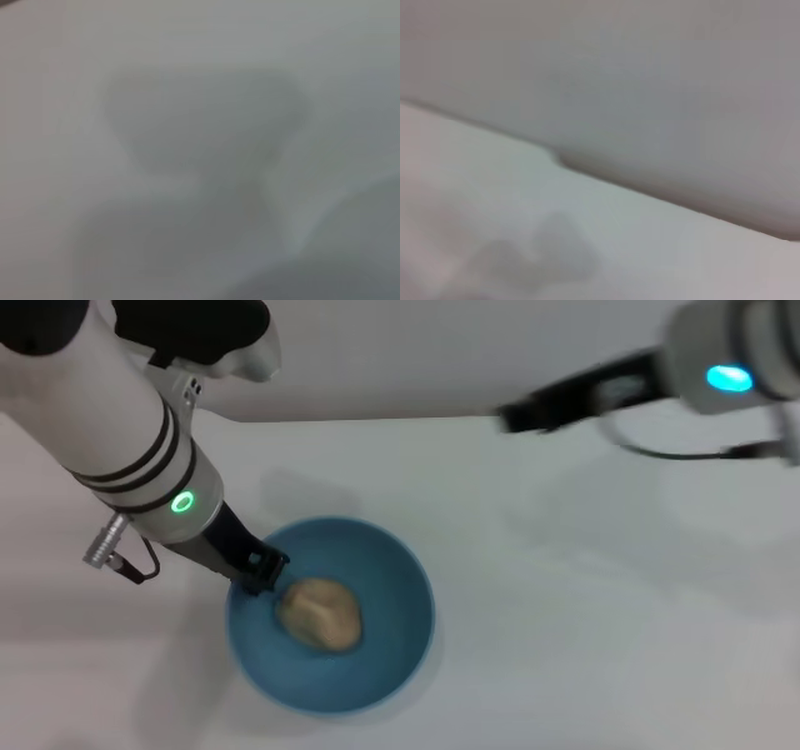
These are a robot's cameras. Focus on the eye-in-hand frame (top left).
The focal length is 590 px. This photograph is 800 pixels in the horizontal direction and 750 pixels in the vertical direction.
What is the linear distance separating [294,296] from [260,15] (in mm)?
154

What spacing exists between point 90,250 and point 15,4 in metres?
0.146

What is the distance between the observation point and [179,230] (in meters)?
0.289

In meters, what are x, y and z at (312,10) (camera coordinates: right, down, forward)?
(0.063, -0.077, 0.328)

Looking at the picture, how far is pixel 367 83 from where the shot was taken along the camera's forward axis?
0.312 metres

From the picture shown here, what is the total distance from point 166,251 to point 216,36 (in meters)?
0.121

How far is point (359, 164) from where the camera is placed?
29.7 centimetres

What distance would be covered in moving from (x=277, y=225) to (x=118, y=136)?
93 mm

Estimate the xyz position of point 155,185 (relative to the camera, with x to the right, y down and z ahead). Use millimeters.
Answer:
(-22, 18, 297)

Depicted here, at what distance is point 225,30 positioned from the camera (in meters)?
0.326

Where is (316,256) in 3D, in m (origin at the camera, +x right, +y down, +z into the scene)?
(0.057, 0.052, 0.282)

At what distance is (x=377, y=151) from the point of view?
0.982ft

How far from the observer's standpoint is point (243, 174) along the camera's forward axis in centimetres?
29.8

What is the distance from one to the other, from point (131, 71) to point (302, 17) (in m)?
0.099

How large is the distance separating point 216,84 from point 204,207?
0.222 ft

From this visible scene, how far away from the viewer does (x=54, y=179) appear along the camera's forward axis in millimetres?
301

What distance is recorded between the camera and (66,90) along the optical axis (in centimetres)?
31.7

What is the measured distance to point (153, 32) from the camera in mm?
327
